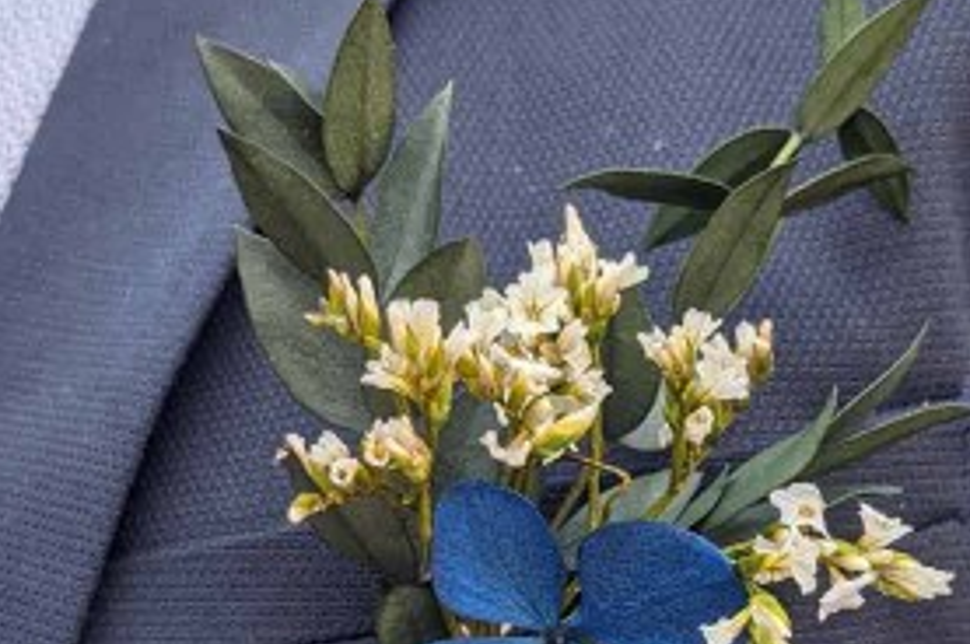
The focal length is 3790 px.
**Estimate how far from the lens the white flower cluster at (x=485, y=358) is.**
17.5 inches

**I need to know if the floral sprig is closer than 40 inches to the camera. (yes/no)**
yes

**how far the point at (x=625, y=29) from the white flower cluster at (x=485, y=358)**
3.1 inches

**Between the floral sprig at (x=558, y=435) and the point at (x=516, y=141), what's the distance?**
2.7 inches

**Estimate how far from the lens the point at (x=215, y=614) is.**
19.5 inches

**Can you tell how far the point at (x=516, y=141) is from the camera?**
19.8 inches

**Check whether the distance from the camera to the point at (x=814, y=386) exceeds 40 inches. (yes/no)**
no

